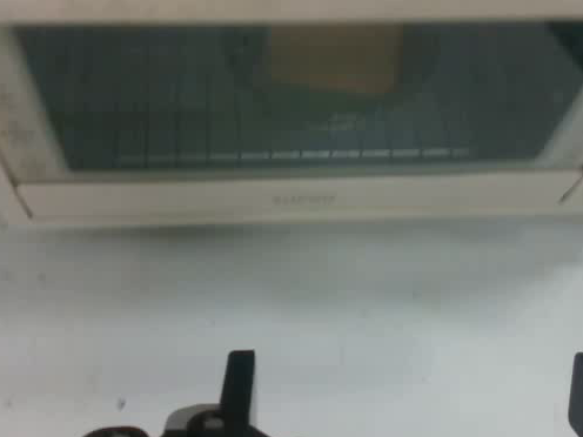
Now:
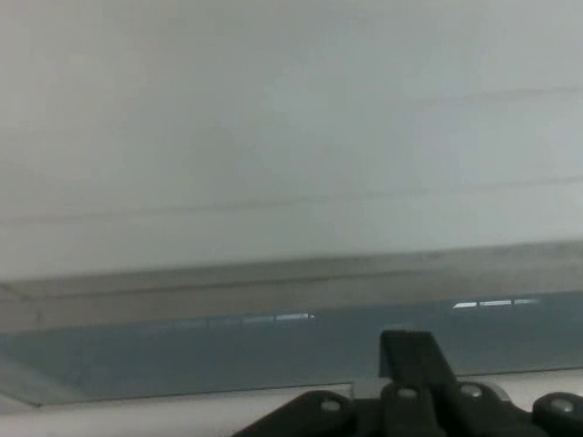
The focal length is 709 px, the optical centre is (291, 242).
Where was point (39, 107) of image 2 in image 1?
out of view
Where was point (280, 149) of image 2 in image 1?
out of view
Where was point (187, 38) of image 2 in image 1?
out of view
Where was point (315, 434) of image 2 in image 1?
moved
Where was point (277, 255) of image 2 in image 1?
out of view
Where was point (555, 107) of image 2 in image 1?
out of view
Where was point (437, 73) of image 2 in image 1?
out of view
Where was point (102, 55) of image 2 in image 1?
out of view
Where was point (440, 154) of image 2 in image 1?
out of view
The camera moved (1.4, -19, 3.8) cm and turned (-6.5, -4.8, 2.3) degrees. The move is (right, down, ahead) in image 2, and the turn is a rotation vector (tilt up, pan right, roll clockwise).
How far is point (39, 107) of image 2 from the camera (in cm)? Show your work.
In image 1: out of view, so can't triangulate
Depth by eye ≈ 25.3 cm
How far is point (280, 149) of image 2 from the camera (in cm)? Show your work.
In image 1: out of view, so can't triangulate
Depth by eye ≈ 24.2 cm
